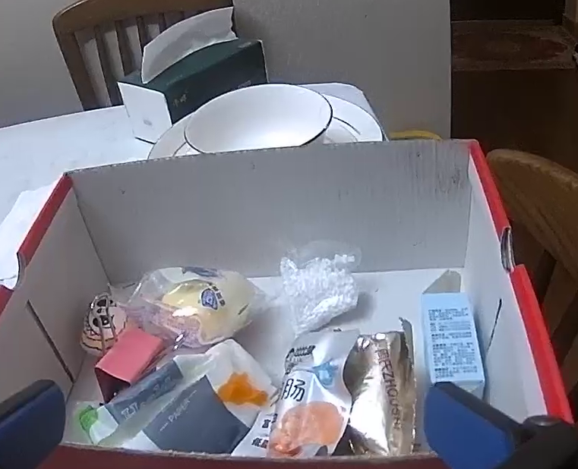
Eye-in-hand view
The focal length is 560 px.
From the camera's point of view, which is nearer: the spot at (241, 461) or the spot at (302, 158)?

spot at (241, 461)

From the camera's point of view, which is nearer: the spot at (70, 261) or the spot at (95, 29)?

spot at (70, 261)

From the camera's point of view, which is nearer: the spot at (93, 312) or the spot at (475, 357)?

spot at (475, 357)

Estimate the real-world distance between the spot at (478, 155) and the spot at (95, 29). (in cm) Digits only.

116.2

